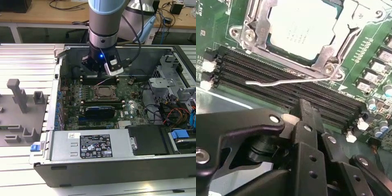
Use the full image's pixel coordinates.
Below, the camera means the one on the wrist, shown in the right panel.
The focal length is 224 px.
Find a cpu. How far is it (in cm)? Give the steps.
Position in the image: (302, 23)
Endpoints: (272, 10), (331, 39)
Apparent size = √((331 - 272)² + (39 - 10)²) = 66 px
Real size ≈ 4.9 cm
Distance = focal length · real size / apparent size = 224 · 4.9 / 66 = 16.6 cm
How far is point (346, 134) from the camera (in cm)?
22.8
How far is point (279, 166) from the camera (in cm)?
10.8
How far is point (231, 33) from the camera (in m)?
0.181
